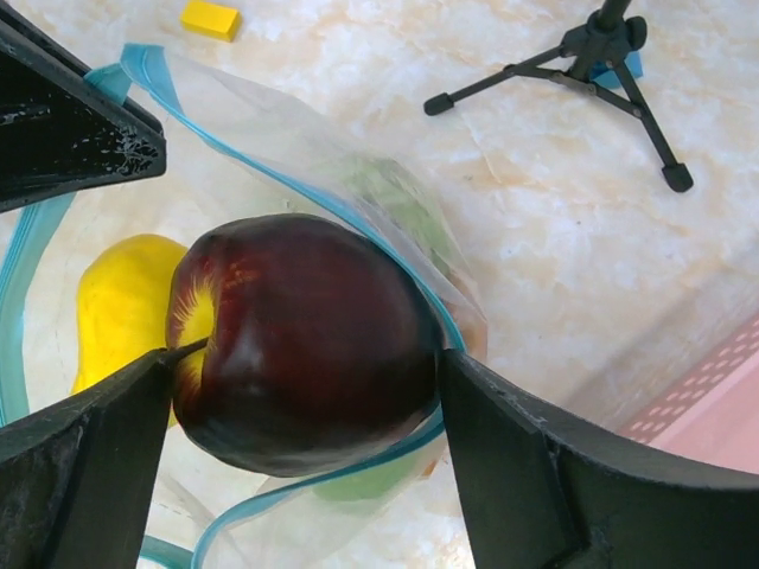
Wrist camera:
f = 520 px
- gap fingertips the yellow fruit: 0.064 meters
- end effector tip to the bag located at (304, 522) distance: 0.261 meters
- the dark red apple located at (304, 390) depth estimate: 0.123 meters
